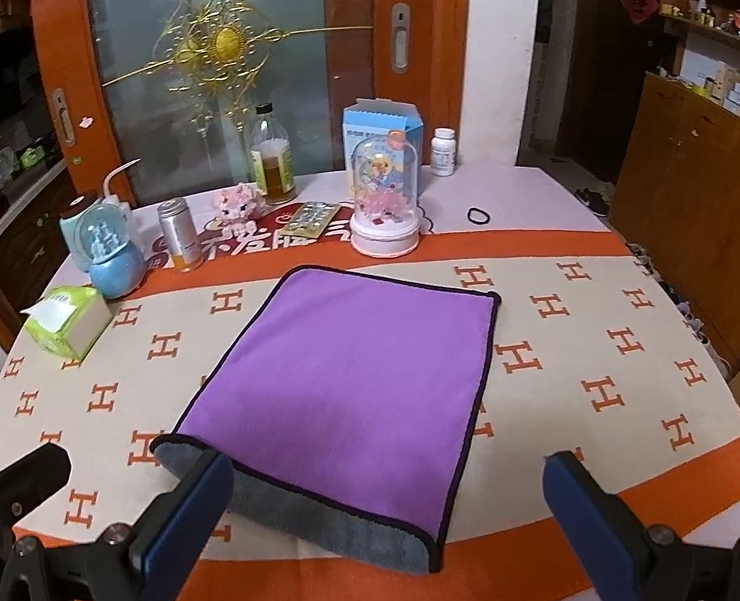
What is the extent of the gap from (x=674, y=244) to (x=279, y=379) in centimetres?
215.0

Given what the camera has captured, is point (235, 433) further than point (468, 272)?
No

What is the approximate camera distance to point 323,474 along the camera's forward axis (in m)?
0.319

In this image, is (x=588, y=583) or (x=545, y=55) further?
(x=545, y=55)

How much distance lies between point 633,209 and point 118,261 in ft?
8.075

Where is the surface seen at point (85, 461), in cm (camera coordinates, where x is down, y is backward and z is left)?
(17.4, -31.9, 33.9)

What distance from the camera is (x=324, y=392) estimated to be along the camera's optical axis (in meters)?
0.385

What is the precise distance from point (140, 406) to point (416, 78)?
2.581 feet

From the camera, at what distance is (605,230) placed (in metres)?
0.637

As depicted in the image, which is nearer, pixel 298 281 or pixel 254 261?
pixel 298 281

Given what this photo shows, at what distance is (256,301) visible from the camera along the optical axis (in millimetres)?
502

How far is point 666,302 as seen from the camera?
0.485 m

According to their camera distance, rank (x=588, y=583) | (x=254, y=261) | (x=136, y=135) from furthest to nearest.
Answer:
1. (x=136, y=135)
2. (x=254, y=261)
3. (x=588, y=583)

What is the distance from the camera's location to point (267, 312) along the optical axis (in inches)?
18.65

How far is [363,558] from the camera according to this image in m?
0.255

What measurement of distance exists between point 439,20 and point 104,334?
0.838 meters

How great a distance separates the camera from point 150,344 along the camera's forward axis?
17.74 inches

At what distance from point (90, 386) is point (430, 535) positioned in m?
0.460

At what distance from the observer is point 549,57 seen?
2.487 metres

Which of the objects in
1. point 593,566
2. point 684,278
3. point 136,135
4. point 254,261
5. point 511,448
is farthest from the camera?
point 684,278

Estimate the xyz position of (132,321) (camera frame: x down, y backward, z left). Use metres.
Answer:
(0.021, -0.486, 0.357)

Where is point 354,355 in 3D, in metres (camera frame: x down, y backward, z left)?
(0.062, -0.419, 0.017)

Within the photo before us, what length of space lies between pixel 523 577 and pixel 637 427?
0.221 meters
